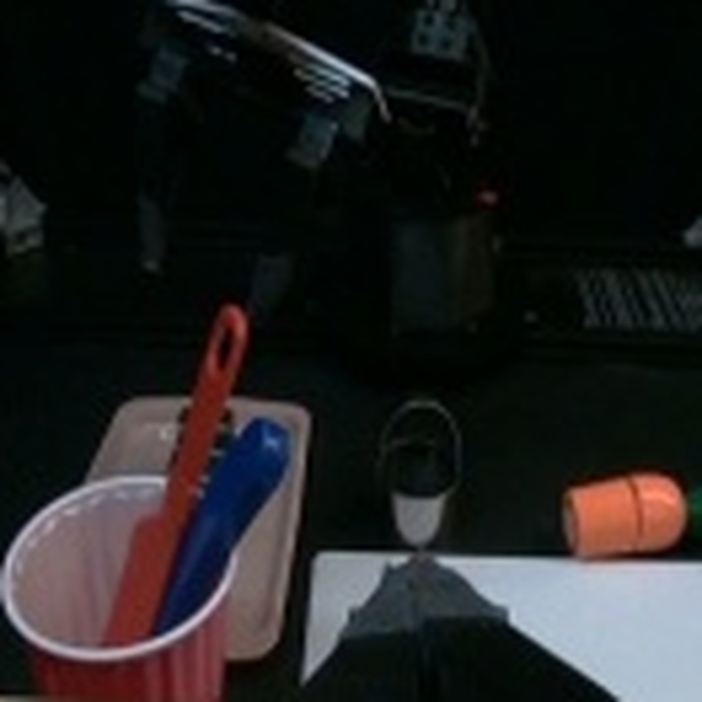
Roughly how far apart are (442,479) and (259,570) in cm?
12.0

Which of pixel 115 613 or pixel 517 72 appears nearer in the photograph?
pixel 115 613

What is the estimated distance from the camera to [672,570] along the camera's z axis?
1.610 feet

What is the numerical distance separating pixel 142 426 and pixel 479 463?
0.832 ft

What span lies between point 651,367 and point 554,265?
6.60 inches

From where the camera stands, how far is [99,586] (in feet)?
1.293

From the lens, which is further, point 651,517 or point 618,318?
point 618,318

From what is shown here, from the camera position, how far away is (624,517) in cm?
49.3

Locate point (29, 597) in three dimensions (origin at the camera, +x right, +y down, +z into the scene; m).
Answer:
(-0.139, 0.080, 0.356)

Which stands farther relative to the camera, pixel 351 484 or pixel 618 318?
pixel 618 318

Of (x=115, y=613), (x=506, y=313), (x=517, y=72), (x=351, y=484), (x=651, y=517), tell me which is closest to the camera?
(x=115, y=613)

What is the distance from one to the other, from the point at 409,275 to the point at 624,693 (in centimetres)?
32.3

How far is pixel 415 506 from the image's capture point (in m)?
0.507

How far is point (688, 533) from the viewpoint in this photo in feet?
1.660

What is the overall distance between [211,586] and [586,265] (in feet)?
1.868

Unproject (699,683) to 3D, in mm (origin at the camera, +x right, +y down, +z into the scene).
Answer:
(189, 134, 425)

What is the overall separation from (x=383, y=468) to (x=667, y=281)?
41.0 centimetres

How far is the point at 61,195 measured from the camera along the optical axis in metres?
0.898

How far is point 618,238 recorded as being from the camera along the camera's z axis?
83.5cm

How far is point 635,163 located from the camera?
2.677 feet

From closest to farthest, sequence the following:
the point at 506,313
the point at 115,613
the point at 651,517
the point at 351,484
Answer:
1. the point at 115,613
2. the point at 651,517
3. the point at 351,484
4. the point at 506,313

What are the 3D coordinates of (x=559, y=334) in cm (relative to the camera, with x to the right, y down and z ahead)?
(17.5, -0.9, 69.0)

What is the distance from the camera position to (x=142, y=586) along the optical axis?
36.1cm
